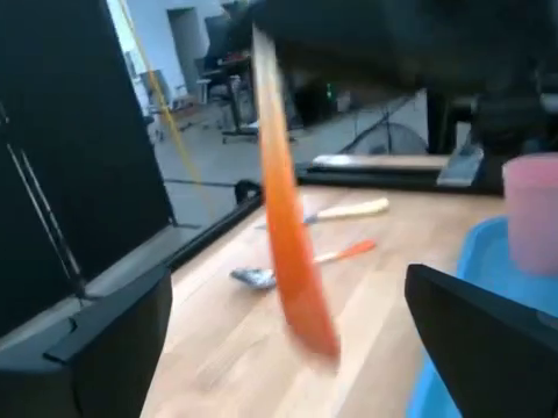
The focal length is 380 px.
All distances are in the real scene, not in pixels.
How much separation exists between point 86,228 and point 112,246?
21.6 centimetres

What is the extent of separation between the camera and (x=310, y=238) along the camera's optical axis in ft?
1.913

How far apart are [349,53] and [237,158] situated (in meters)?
3.979

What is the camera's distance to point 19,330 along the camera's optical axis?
1818 mm

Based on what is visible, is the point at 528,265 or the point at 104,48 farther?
the point at 104,48

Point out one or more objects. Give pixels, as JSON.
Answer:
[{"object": "orange handle", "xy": [295, 256]}]

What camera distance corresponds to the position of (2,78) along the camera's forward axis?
5.618 feet

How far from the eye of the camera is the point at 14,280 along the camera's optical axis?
5.908 ft

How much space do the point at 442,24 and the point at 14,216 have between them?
218.1 centimetres

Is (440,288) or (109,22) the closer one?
(440,288)

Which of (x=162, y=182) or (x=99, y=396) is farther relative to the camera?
(x=162, y=182)

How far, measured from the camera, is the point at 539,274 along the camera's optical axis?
417 millimetres

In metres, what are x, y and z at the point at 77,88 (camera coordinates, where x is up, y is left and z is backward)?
(0.685, 1.148, -2.053)

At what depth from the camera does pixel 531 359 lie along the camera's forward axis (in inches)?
2.67

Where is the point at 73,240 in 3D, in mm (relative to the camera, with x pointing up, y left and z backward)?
(-184, 1183, -2071)

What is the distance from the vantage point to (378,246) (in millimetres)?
530

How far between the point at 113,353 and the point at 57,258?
227.7 centimetres

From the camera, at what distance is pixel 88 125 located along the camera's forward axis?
212.4 centimetres
